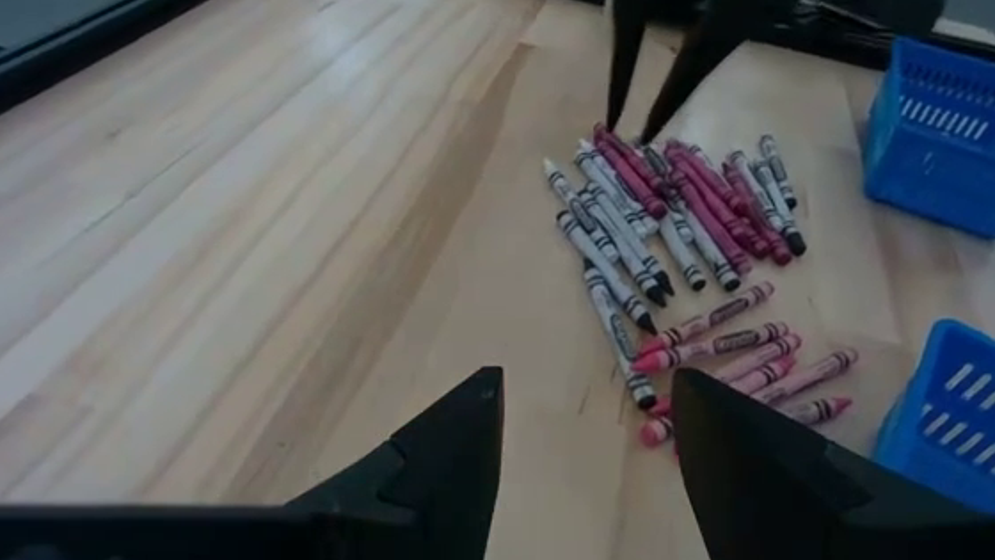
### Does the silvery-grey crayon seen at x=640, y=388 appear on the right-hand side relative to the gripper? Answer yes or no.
yes

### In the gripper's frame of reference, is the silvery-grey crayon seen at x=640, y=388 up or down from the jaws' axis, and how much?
down: 2.7 inches

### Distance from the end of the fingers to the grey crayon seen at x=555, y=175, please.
10.1 inches

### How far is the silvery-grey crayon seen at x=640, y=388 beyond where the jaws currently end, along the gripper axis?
5.0 inches

